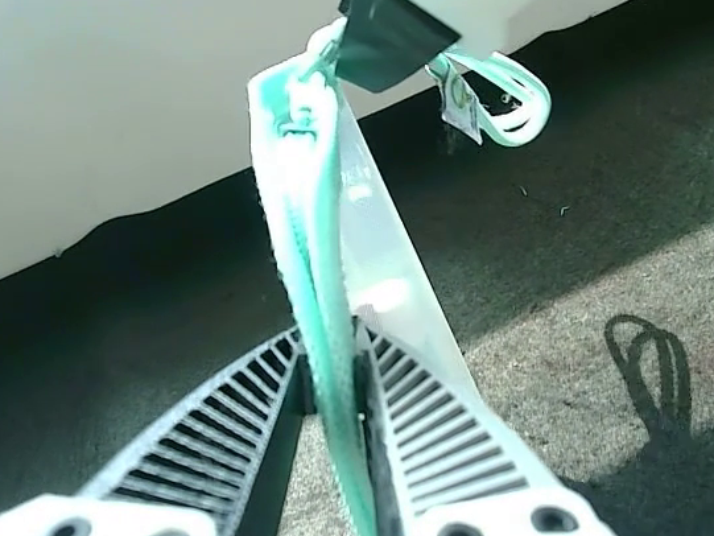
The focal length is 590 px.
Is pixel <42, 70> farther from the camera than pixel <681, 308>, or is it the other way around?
Pixel <42, 70>.

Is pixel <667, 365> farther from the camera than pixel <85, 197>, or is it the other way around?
Pixel <85, 197>.

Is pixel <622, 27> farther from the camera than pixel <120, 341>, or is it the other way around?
Pixel <622, 27>.

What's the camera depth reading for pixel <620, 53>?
48.3 centimetres.

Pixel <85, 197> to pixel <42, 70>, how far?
11.2 centimetres.

